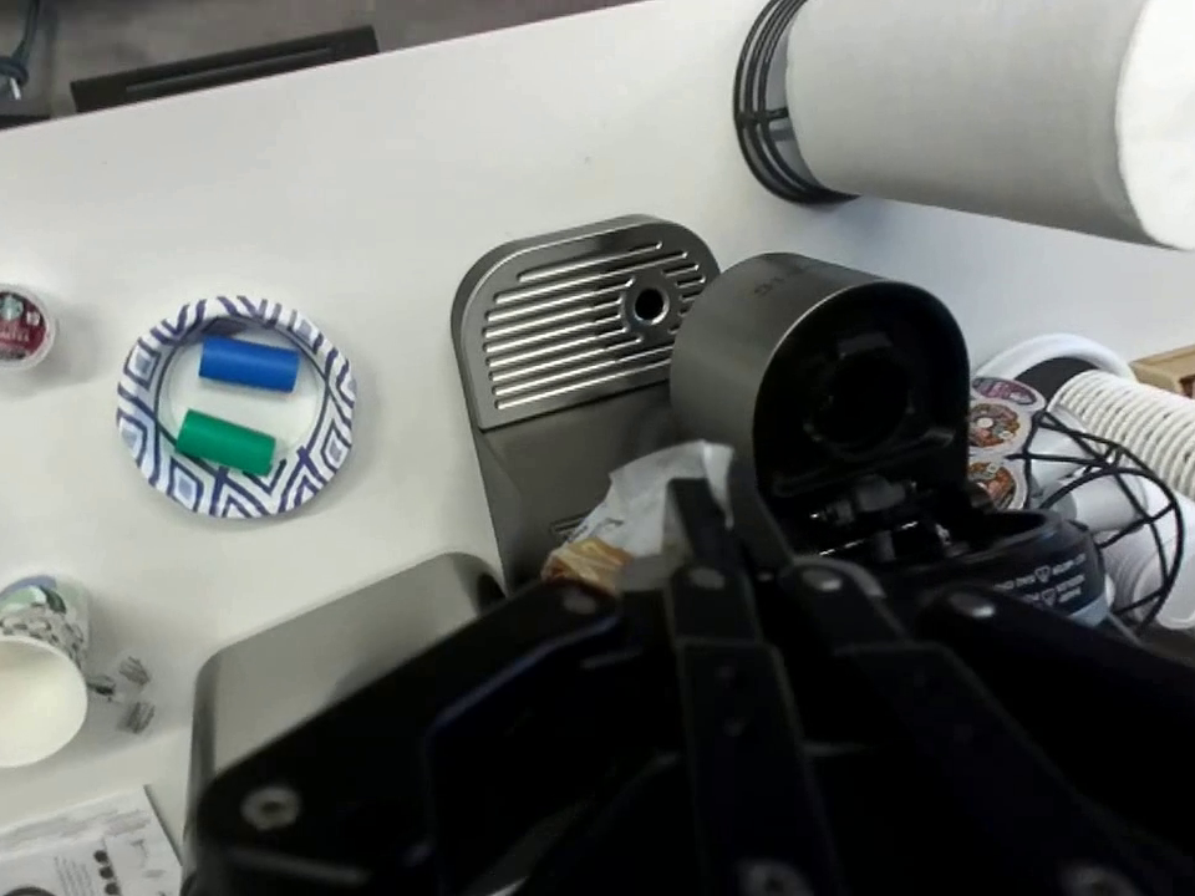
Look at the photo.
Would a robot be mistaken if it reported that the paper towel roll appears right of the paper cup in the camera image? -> no
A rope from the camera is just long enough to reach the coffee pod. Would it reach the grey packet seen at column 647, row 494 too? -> yes
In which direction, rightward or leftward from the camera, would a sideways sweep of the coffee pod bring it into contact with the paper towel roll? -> rightward
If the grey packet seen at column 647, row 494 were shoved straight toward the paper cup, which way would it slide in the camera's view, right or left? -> left
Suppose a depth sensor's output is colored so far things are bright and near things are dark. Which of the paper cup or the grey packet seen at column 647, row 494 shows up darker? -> the grey packet
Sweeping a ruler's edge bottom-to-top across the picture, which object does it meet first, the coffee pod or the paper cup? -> the paper cup
